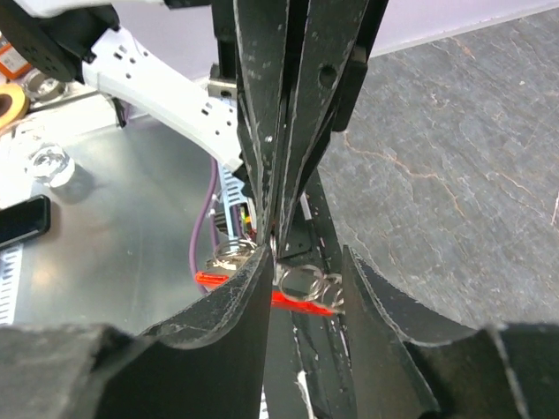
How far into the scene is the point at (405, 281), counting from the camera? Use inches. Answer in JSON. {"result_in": 19.8}
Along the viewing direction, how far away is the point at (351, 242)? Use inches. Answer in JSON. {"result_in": 21.4}
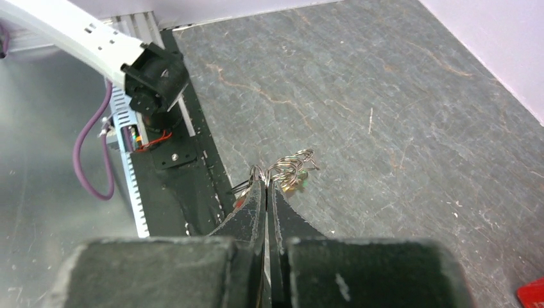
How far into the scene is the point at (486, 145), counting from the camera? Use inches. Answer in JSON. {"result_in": 22.6}
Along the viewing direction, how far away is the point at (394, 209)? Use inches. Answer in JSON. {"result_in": 18.9}
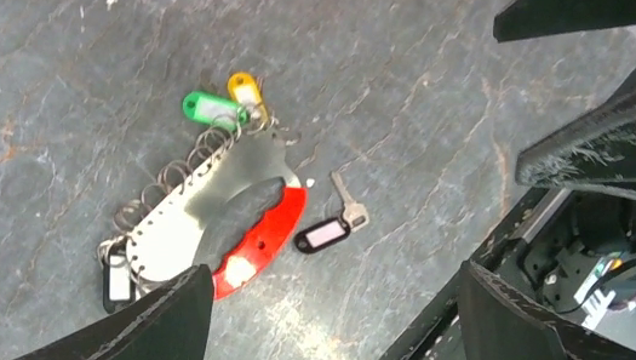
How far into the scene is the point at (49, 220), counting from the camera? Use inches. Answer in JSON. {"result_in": 14.2}
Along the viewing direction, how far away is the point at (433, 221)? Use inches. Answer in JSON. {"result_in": 18.7}
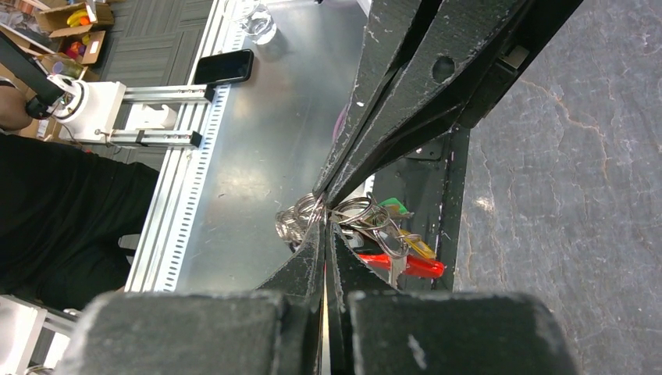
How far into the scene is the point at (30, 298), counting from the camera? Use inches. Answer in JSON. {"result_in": 31.1}
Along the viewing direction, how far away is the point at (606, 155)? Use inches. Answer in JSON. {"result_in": 18.5}
